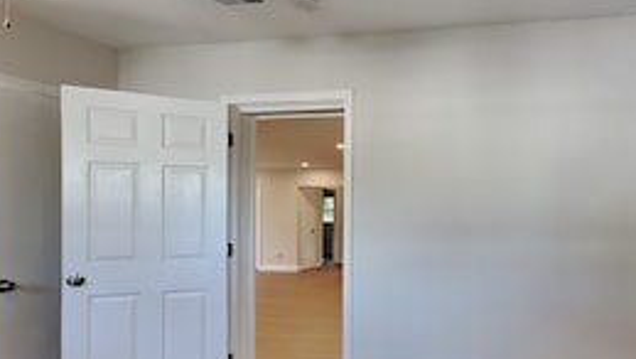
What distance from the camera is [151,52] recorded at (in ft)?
13.8

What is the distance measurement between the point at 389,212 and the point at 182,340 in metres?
1.51

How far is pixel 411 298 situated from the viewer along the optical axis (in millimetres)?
3222

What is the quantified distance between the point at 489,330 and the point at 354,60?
5.96ft

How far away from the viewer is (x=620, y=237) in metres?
2.62

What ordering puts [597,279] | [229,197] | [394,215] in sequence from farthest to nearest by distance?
[229,197]
[394,215]
[597,279]

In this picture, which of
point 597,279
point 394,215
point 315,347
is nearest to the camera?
point 597,279

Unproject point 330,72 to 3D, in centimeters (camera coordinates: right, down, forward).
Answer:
(14, -64, 356)

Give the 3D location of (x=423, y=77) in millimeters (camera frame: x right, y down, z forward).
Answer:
(661, -598, 3252)

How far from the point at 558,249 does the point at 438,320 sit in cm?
84

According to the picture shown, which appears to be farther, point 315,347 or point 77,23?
point 315,347

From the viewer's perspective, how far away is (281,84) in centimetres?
373

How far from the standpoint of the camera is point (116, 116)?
3.72 meters

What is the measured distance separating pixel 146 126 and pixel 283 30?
99cm

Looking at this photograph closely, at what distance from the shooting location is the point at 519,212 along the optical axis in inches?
114

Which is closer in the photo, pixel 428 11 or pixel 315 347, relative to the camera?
pixel 428 11

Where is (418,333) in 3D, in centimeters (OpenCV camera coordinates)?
(62, 92, 319)

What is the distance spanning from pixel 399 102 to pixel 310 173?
9.74m

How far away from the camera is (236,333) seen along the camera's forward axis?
3.95 metres

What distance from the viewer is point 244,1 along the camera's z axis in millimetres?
3138

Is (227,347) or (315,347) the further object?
(315,347)

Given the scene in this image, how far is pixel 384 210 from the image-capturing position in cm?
333

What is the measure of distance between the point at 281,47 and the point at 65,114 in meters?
1.22
